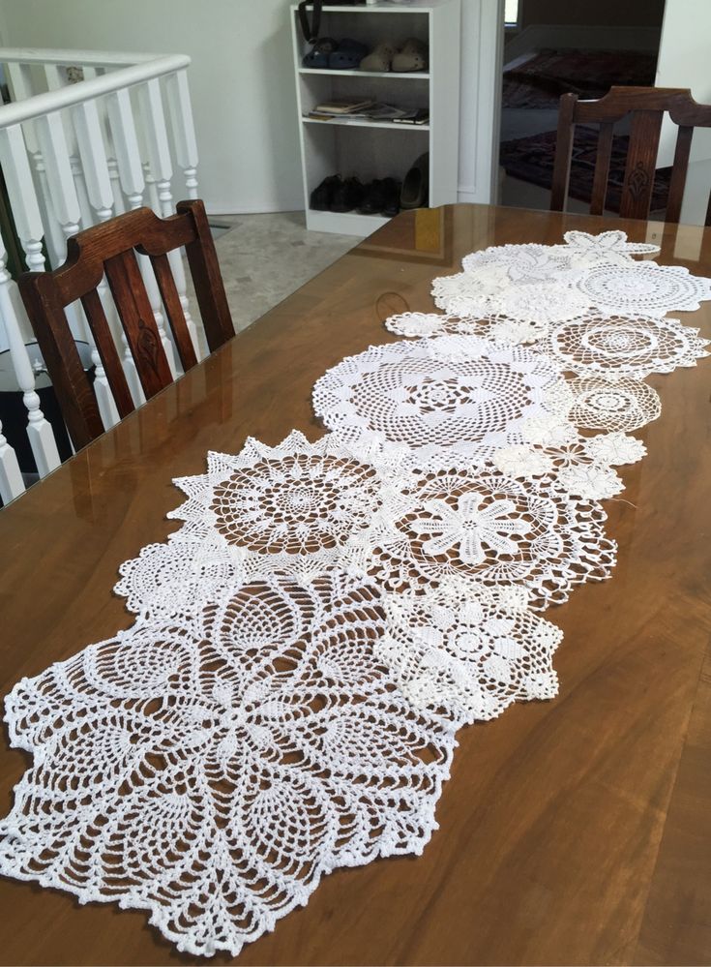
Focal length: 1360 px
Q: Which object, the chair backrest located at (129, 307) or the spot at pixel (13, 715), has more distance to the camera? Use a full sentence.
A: Of the two, the chair backrest located at (129, 307) and the spot at pixel (13, 715), the farther is the chair backrest located at (129, 307).
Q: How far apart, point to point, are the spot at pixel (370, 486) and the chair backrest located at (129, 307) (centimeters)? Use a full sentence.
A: The straight-line distance between the spot at pixel (370, 486) and the chair backrest located at (129, 307) is 69.2 centimeters.
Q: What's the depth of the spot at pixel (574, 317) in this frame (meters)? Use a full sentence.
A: The distance from the camera to the spot at pixel (574, 317) is 2.986 meters.
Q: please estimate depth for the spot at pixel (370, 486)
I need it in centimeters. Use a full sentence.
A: The spot at pixel (370, 486) appears at a camera distance of 261.8 centimeters.
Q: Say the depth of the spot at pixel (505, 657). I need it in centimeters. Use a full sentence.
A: The range from the camera to the spot at pixel (505, 657) is 237.7 centimeters.
